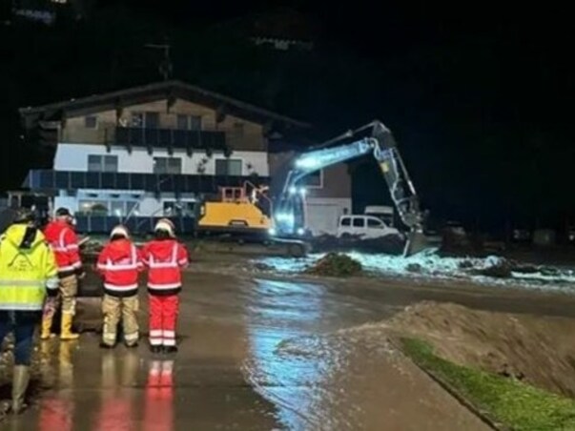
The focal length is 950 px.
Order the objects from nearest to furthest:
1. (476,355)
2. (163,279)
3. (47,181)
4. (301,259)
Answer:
(163,279) → (476,355) → (301,259) → (47,181)

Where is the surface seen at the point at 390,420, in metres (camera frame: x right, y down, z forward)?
(0.99, 1.98, 9.20)

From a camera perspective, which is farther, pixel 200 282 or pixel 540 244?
pixel 540 244

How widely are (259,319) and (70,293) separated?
15.4 ft

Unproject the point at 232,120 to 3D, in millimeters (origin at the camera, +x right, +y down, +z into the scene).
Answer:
(-3158, -5417, 54163)

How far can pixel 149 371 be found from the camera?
11.1 metres

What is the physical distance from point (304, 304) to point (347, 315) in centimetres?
158

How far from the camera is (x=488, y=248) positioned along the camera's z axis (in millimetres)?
46316

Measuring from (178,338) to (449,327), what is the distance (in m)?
5.16

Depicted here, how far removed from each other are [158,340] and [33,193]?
38919mm

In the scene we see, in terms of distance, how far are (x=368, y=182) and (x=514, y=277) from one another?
33.1m

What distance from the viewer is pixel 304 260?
110ft

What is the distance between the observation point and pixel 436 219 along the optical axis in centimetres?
6254

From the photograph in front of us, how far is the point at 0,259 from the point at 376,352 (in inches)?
218

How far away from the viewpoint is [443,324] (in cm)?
1652

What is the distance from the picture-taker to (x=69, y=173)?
49919mm

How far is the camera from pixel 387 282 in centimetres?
2669

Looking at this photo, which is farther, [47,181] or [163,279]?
[47,181]

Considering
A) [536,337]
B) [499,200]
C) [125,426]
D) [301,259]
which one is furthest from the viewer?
[499,200]

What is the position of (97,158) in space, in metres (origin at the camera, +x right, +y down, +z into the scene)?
(-10.41, -3.11, 51.91)

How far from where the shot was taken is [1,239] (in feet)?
30.1

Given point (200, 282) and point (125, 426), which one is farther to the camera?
point (200, 282)

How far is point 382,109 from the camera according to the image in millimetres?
67787
